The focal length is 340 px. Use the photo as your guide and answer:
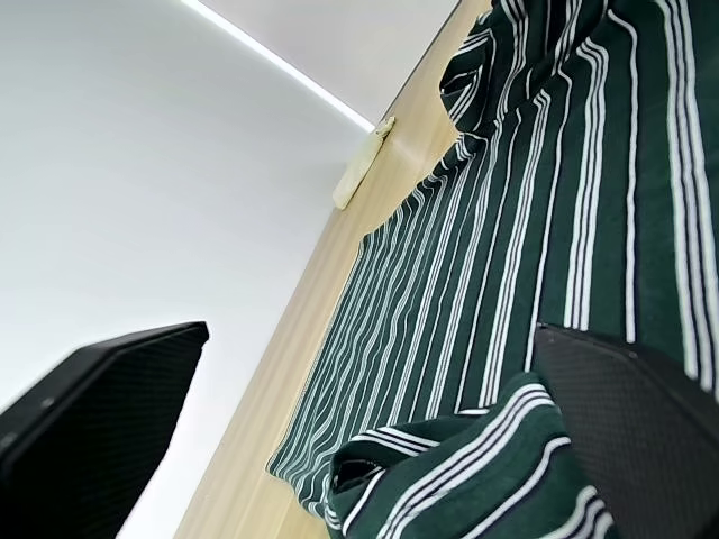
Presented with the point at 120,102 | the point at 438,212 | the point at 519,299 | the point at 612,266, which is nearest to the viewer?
the point at 612,266

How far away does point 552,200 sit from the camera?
0.602 ft

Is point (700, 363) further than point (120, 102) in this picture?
No

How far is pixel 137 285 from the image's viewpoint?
0.638 m

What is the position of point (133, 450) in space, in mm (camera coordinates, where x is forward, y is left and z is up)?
(64, 44, -30)

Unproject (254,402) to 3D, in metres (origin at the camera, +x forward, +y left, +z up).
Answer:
(0.584, 0.191, -0.193)

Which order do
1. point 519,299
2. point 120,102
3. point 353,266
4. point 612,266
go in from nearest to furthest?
point 612,266
point 519,299
point 353,266
point 120,102

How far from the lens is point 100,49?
0.703 meters

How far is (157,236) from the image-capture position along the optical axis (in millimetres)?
672

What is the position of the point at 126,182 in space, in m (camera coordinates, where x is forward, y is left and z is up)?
(0.669, 0.470, 0.212)

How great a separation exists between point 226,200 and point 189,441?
1.621ft

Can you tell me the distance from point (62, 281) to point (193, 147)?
0.368 m

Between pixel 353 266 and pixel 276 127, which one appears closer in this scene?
pixel 353 266

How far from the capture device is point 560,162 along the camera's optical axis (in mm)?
191

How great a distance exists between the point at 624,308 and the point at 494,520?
0.083m

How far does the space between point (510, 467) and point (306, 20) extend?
1.006m

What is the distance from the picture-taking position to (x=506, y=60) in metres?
0.256

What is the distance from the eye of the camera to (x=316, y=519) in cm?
26.6

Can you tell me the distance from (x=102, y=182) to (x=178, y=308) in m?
0.278

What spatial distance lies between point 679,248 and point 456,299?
123 millimetres

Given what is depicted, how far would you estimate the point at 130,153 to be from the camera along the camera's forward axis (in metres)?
0.685

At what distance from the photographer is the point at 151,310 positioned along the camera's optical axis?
639mm

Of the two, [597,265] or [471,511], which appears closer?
[471,511]
